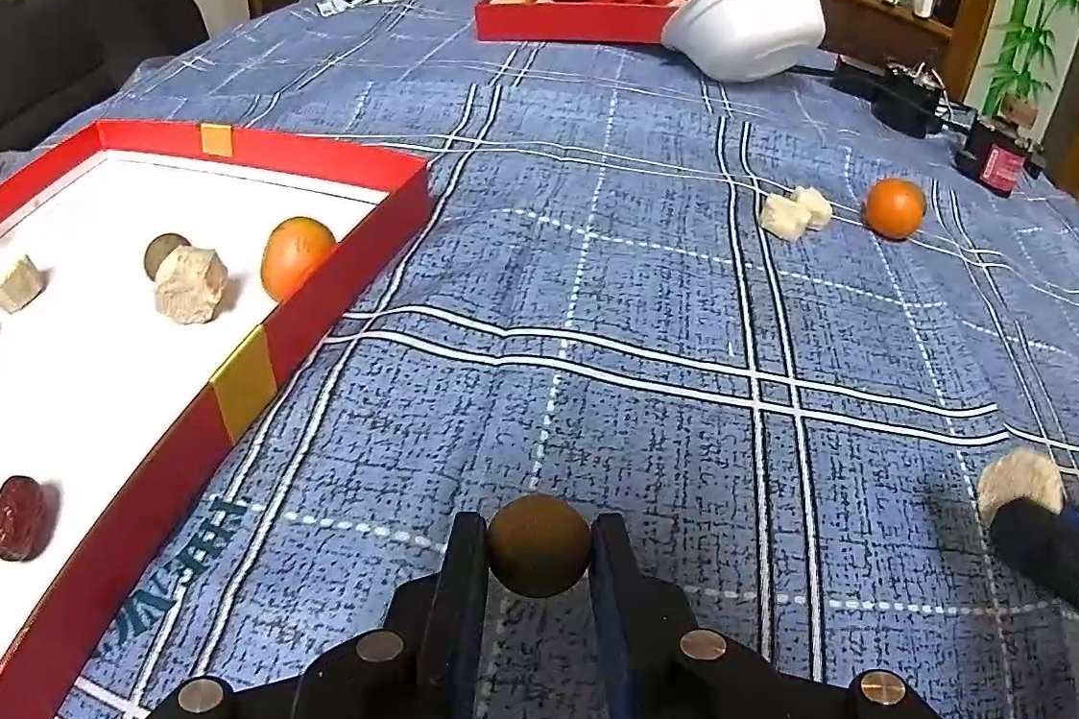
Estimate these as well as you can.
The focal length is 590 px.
[request] A shout from the camera bounces off each object. Which of the loose orange at pixel 894,206 or the small round brown fruit at pixel 538,544 sends its echo back quicker?
[reply] the small round brown fruit
[request] Reading the objects left to right like words in a sentence, does the small round brown fruit at pixel 538,544 come before or after the loose orange at pixel 894,206?
[reply] before
[request] With y pointing up, when moving the mouse from the loose orange at pixel 894,206 to the small round brown fruit at pixel 538,544, is the vertical offset negative or positive?
[reply] negative
[request] If the camera faces along -z, as in OpenGL, which would have the larger z coordinate, the small round brown fruit at pixel 538,544 or the loose orange at pixel 894,206?
[reply] the small round brown fruit
[request] Claim one: the small round brown fruit at pixel 538,544 sits left of the loose orange at pixel 894,206. Claim two: the small round brown fruit at pixel 538,544 sits right of the loose orange at pixel 894,206. Which claim is false, the first claim or the second claim?
[reply] the second claim
[request] Suppose the image is rotated 180 degrees. Which of the loose orange at pixel 894,206 or the small round brown fruit at pixel 538,544 would end up nearer the bottom edge?
[reply] the loose orange
